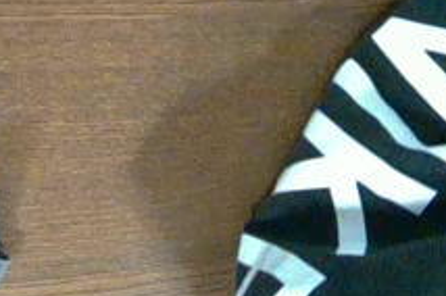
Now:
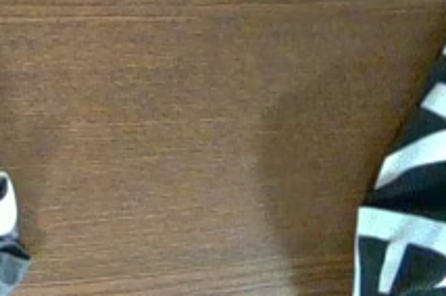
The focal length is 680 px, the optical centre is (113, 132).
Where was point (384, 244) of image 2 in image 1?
moved
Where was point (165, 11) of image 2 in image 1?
[142, 9]
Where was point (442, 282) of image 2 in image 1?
moved
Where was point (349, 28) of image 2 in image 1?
[325, 25]
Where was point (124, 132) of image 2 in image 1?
[102, 131]
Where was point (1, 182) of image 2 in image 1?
out of view
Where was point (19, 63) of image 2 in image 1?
out of view
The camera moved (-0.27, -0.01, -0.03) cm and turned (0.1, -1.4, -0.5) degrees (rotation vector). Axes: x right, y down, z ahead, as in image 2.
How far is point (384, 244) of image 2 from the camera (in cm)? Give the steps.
In image 1: it moved, so can't triangulate
Estimated depth ≈ 31.7 cm
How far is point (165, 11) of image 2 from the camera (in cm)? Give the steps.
In image 1: (142, 9)
Lens distortion: small
Without the rotation = (142, 9) rotated by (-0.1, 1.4, 0.5) degrees = (160, 10)
Shift in x = 160 − 165 = -5 px, too small to triangulate
Estimated depth ≈ 34.6 cm
